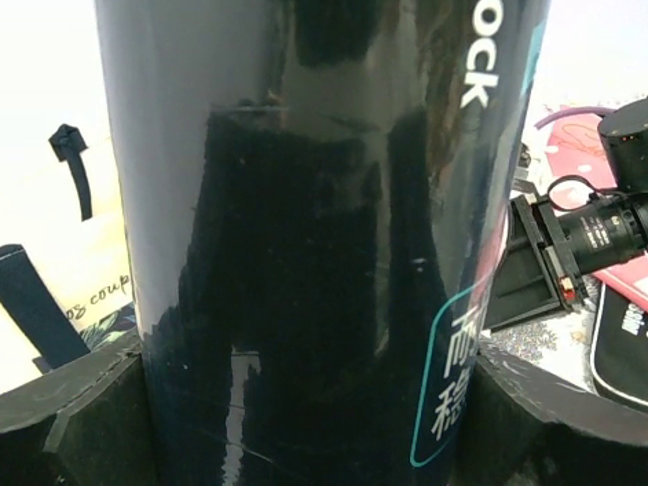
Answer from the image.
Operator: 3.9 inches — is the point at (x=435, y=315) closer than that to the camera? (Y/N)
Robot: Y
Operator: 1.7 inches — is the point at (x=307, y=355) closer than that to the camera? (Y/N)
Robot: N
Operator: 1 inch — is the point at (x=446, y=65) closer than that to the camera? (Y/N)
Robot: N
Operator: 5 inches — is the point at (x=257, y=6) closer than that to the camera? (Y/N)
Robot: Y
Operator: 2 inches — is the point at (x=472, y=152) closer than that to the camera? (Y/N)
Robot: N
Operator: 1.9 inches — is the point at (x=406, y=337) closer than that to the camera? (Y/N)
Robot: N
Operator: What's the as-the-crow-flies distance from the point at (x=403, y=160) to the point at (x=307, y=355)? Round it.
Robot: approximately 1 inch
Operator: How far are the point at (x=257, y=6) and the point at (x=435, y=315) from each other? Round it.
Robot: approximately 2 inches
